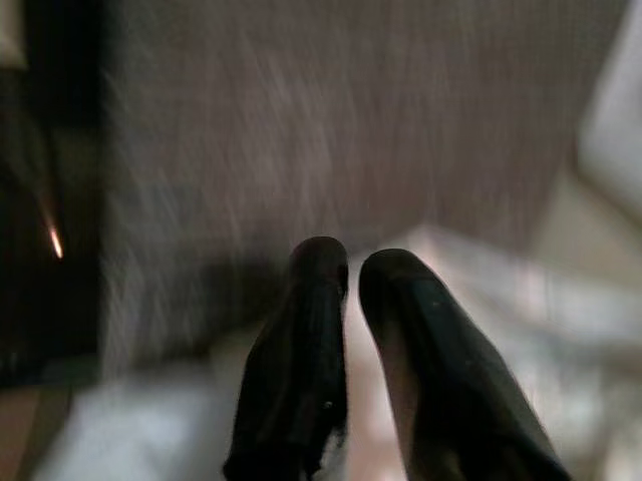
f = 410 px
How far is it from the surface at x=230, y=15 over to the surface at x=494, y=196, in centimeters?
Answer: about 19.9 centimeters
How far off is the surface at x=367, y=160 from whoever took this picture, in centimeters?
Answer: about 22.4 centimeters
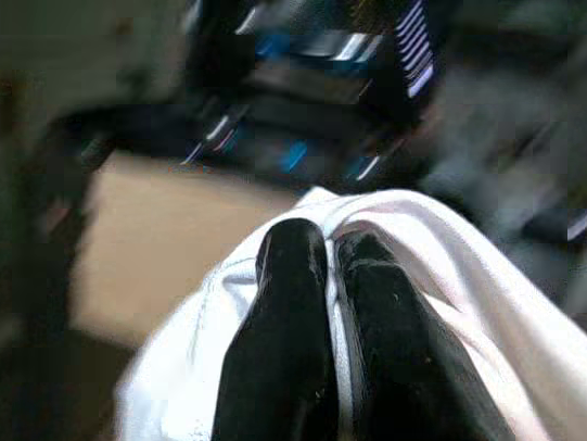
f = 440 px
How far is it from the surface at x=397, y=297 over to the surface at x=409, y=319, in centimeters?
Answer: about 0.5 centimeters
How far off is the surface at x=561, y=63 from whoever took this picture, in centimeters?
Answer: about 88.5 centimeters
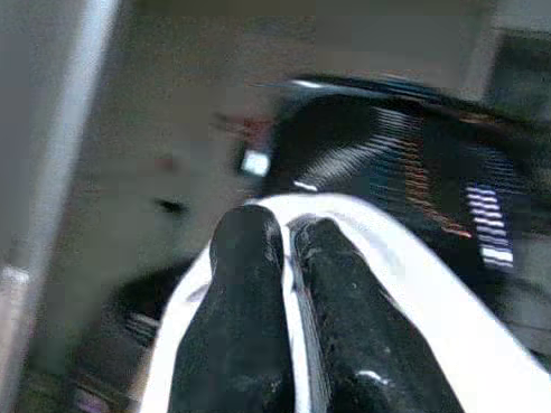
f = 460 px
How far is it from the surface at x=317, y=312 over to the surface at x=305, y=372, in centimeters?
Answer: about 0.9 centimeters
How far off is the surface at x=370, y=360 from whoever took this picture, in centimeters?
Answer: about 5.8 centimeters
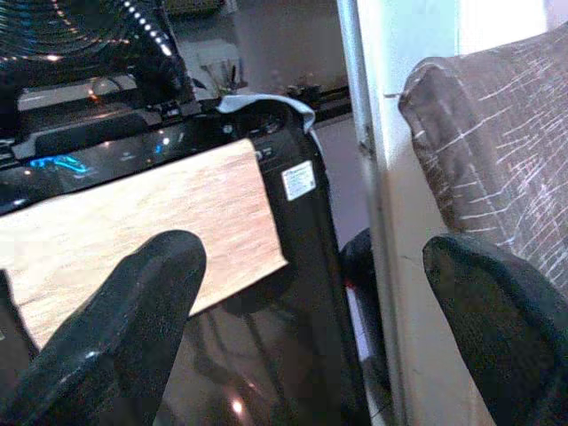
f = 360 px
How far is it from the surface at x=115, y=45 over to the surface at x=130, y=396, in centimeters?
Answer: about 72.0 centimeters
How far off is the surface at x=540, y=200 from whoever took this picture, in centimeters?
Answer: about 33.9 centimeters
